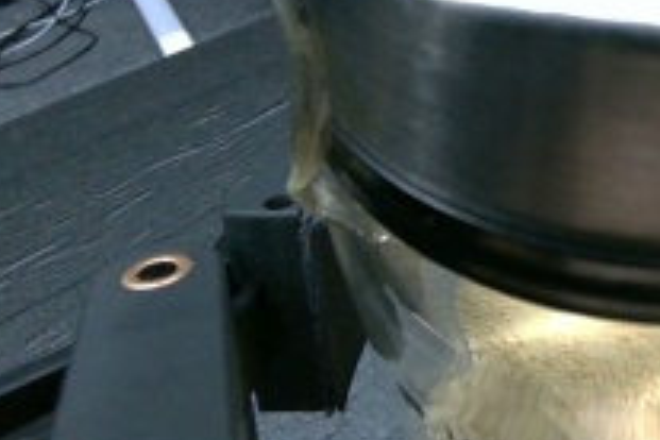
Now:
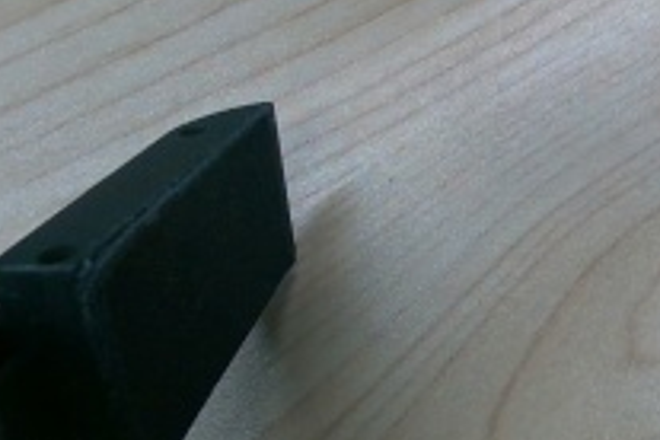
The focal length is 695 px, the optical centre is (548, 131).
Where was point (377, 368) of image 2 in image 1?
out of view
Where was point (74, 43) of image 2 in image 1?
out of view
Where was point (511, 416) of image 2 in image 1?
out of view
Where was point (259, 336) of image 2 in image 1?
out of view
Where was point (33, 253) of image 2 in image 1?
on the gripper
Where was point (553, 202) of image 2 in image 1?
out of view
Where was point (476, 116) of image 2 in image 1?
out of view
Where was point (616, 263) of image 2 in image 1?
out of view
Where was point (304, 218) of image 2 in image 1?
out of view
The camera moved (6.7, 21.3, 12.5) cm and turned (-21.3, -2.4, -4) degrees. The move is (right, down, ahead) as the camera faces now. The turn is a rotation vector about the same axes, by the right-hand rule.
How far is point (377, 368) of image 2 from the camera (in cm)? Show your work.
In image 1: out of view, so can't triangulate
Depth ≈ 6.1 cm
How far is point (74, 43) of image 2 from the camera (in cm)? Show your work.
In image 1: out of view, so can't triangulate
Depth ≈ 7.3 cm
